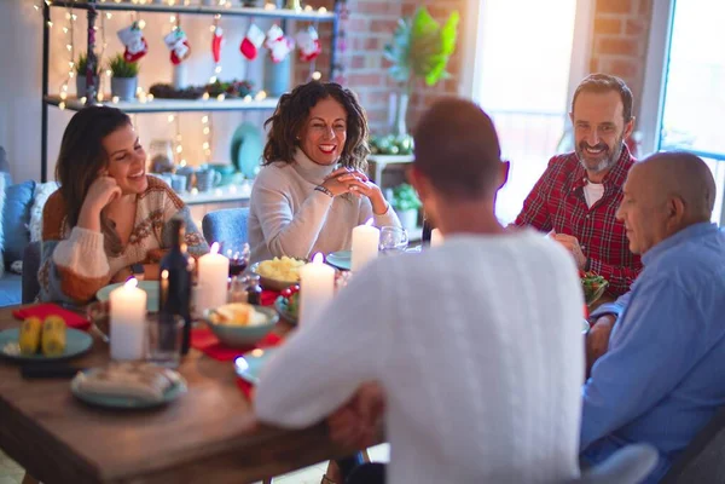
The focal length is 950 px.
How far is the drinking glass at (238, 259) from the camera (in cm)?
229.7
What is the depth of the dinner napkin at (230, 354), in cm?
192.5
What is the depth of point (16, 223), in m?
3.619
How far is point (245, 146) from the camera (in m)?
4.652
